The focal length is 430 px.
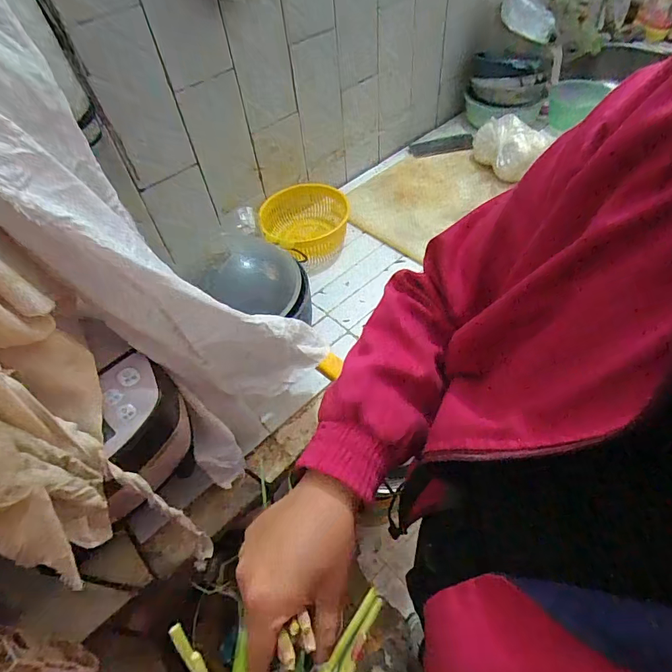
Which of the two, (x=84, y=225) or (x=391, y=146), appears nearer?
(x=84, y=225)

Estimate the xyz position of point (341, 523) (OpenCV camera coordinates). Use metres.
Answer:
(0.004, 0.130, 0.297)

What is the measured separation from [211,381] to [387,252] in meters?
0.554

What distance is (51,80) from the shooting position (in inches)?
13.65

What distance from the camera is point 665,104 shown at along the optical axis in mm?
194

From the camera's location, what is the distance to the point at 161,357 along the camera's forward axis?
48.0cm

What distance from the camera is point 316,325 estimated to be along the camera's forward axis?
83.6 centimetres

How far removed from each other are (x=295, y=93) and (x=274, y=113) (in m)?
0.062

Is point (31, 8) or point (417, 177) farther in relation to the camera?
point (417, 177)

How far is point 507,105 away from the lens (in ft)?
3.760

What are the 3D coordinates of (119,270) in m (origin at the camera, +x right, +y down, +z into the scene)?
(-0.194, -0.059, 0.385)

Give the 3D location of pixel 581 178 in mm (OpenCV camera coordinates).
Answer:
(130, -83, 225)

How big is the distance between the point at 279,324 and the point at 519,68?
3.313 ft

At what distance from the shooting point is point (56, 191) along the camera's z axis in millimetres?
339

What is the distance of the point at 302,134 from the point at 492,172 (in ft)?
1.507

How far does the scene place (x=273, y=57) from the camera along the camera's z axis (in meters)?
0.786

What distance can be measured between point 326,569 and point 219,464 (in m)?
0.361

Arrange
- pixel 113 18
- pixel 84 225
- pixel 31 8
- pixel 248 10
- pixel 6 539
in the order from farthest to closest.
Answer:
1. pixel 248 10
2. pixel 113 18
3. pixel 31 8
4. pixel 84 225
5. pixel 6 539

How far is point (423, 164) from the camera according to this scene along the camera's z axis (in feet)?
3.743

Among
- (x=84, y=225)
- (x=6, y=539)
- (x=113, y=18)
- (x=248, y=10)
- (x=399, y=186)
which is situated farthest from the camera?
(x=399, y=186)

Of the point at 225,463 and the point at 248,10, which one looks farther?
the point at 248,10

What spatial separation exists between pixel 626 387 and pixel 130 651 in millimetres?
1012

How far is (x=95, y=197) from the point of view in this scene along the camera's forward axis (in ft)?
1.235
